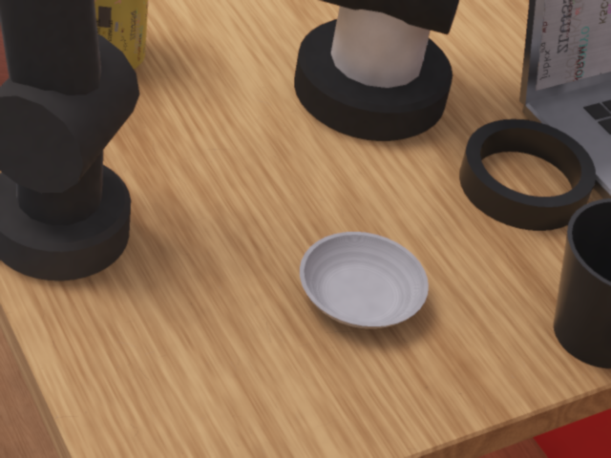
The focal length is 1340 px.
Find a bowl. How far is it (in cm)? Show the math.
Pixel: (364, 280)
Edge pixels: (300, 269), (426, 290)
Apparent size = √((426 − 300)² + (290 − 269)²) = 128 px
Physical size ≈ 8.4 cm
Distance = focal length × physical size / apparent size = 1340 × 8.4 / 128 = 87.9 cm
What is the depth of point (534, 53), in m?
1.034
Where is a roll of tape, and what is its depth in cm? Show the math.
Pixel: (514, 201)
Edge pixels: (463, 156), (590, 193)
Apparent size = √((590 − 463)² + (193 − 156)²) = 132 px
Physical size ≈ 9.5 cm
Distance = focal length × physical size / apparent size = 1340 × 9.5 / 132 = 96.4 cm
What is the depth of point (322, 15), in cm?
112.3
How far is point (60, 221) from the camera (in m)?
0.854
